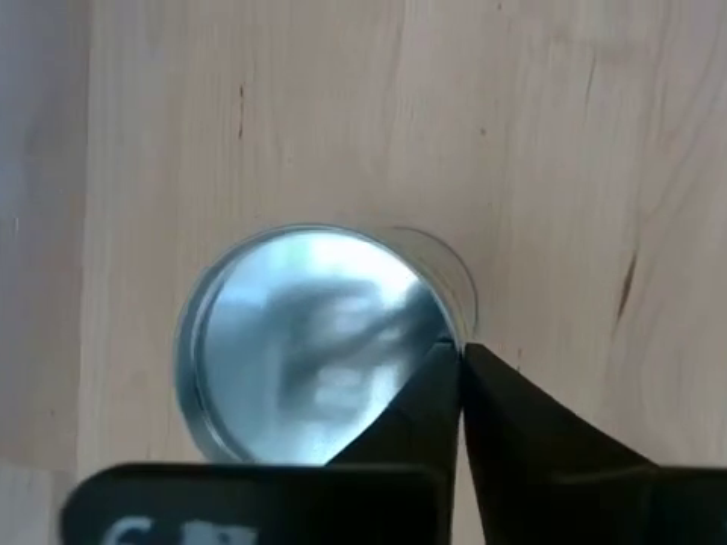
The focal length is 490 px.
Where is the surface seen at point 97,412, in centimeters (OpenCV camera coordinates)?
(-12.4, 6.6, 24.1)

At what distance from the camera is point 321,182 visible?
201 mm

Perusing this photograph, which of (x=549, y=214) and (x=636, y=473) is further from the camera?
(x=549, y=214)

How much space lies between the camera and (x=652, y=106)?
0.545 ft

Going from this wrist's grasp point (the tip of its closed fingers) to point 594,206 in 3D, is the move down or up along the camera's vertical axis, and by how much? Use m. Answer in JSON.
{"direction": "up", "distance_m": 0.045}

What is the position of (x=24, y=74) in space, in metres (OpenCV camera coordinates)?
(-0.147, -0.087, 0.229)

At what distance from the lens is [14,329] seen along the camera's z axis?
0.247 meters

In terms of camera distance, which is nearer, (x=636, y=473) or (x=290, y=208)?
(x=636, y=473)

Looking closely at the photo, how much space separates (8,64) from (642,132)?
26.7 centimetres

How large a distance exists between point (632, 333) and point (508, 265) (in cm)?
5.4

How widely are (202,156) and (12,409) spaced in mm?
159

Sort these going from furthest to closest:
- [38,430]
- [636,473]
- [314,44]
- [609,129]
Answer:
[38,430] > [314,44] > [609,129] > [636,473]

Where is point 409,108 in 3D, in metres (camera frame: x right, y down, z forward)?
(0.018, -0.063, 0.188)

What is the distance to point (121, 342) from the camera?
0.233 metres

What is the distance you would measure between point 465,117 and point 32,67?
0.190 metres

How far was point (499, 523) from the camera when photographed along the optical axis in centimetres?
7.3

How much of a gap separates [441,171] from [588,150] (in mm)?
55

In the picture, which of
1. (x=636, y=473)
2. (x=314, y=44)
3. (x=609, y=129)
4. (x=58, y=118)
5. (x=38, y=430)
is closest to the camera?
(x=636, y=473)

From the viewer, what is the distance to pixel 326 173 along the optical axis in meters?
0.200

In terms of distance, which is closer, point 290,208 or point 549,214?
point 549,214

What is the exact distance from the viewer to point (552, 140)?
0.176 m

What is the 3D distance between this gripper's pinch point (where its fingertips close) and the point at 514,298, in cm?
8.8

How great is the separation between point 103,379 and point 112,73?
0.136 m

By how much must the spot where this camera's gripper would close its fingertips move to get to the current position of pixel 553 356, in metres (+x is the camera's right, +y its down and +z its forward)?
(0.054, 0.013, 0.077)

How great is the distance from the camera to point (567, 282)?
18.1 centimetres

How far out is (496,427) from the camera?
0.241ft

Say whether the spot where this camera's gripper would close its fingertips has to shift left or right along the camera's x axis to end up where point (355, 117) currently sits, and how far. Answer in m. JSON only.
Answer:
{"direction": "left", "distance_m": 0.023}
